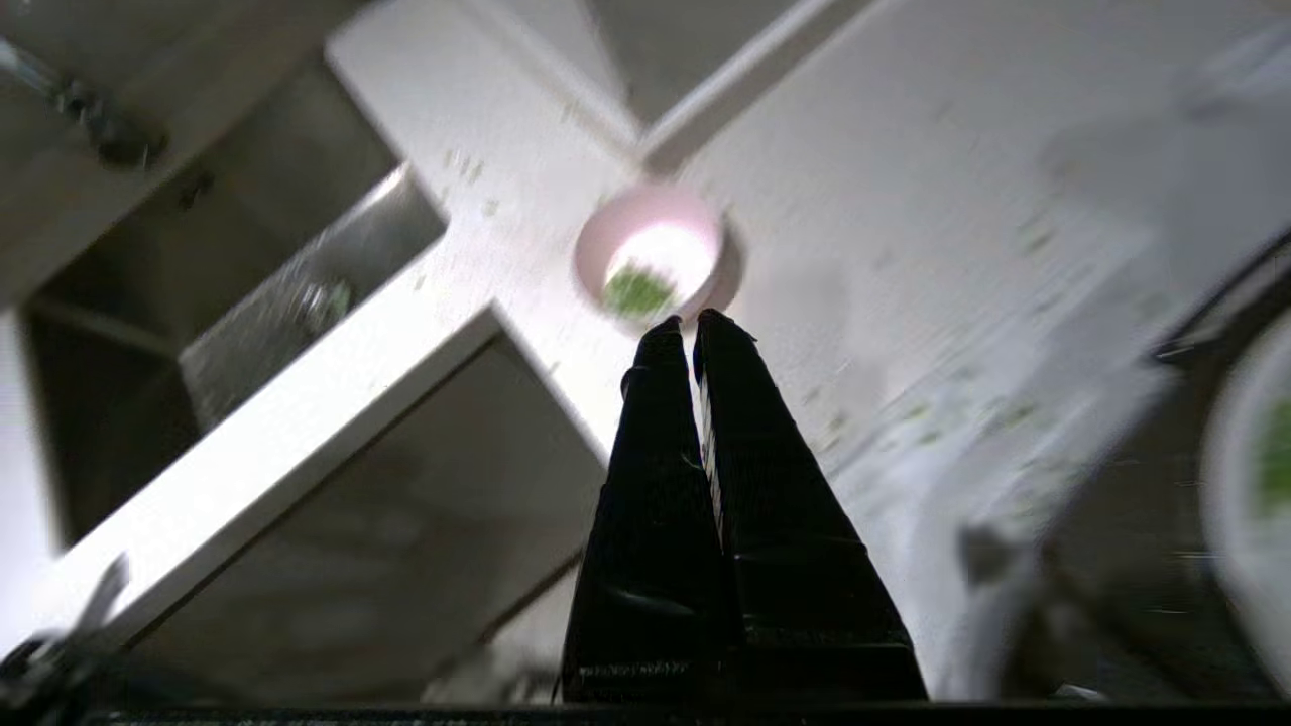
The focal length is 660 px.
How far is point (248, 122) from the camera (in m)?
0.817
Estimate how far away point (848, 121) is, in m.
0.532
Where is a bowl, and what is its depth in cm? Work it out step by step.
Location: (651, 247)
Endpoints: (575, 255), (720, 255)
Apparent size = 720 - 575 = 145 px
True size: about 11.5 cm
Distance from the camera = focal length * true size / apparent size = 660 * 11.5 / 145 = 52.3 cm
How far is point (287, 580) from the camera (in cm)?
73.1
